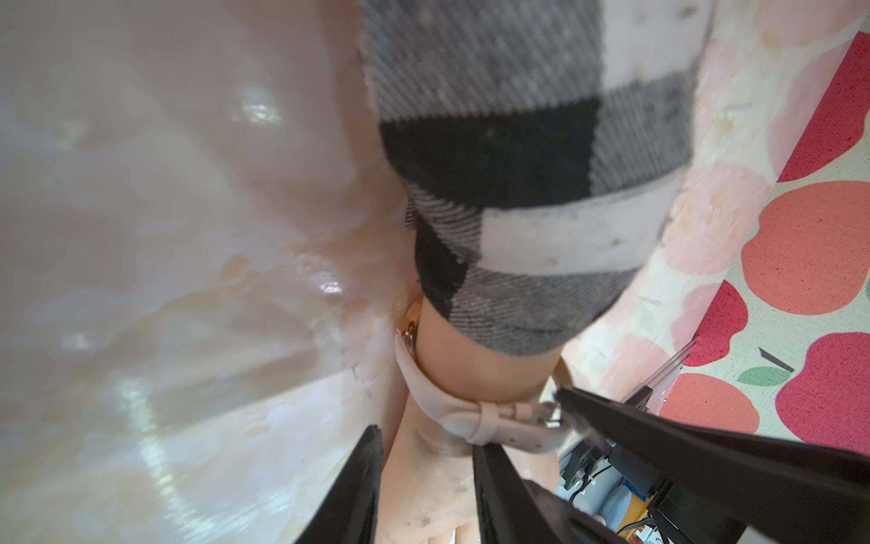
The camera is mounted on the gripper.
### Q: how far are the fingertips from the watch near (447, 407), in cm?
about 1.8 cm

